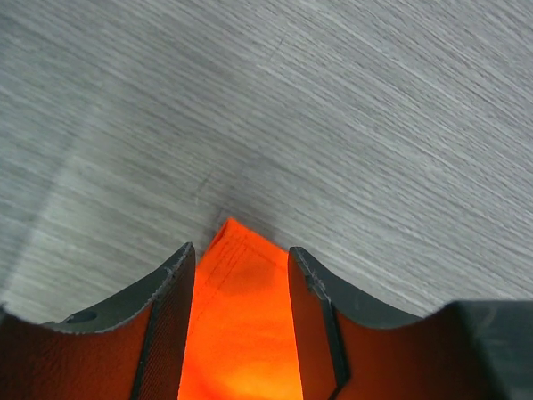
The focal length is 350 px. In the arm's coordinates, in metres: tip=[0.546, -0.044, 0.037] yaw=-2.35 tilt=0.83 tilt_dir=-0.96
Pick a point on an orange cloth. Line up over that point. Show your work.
Orange cloth: pixel (240, 371)
Going straight down, the gripper lands at: (237, 245)
Error right in the picture ≈ 0.002 m
Error up in the picture ≈ -0.064 m
Picture right, in the arm's axes = (cos(yaw), sin(yaw)) = (cos(-2.35), sin(-2.35)) = (-0.703, -0.711)
Picture up, in the arm's axes = (-sin(yaw), cos(yaw)) = (0.711, -0.703)
Move = error right × picture right + error up × picture up = 0.002 × (-0.703, -0.711) + (-0.064) × (0.711, -0.703) = (-0.047, 0.044) m
Goal = tip + move = (0.546, -0.044) + (-0.047, 0.044) = (0.499, 0.000) m
Length of the move = √((-0.047)² + 0.044²) = 0.064 m
Lined up already (within 0.02 m)? 0.064 ≥ 0.02, so no
